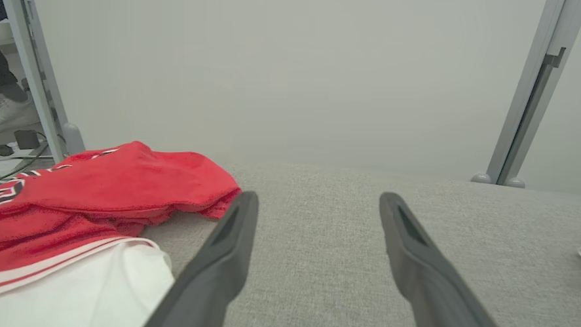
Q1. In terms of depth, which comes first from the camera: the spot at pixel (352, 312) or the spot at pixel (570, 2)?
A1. spot at pixel (352, 312)

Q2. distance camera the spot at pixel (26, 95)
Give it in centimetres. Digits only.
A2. 140.8

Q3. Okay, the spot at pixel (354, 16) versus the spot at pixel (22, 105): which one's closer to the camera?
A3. spot at pixel (354, 16)

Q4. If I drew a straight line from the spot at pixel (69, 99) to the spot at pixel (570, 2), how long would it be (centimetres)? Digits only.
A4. 101.5

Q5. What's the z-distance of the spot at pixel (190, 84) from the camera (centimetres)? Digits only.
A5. 69.8

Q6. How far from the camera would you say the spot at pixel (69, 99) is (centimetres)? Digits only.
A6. 79.1

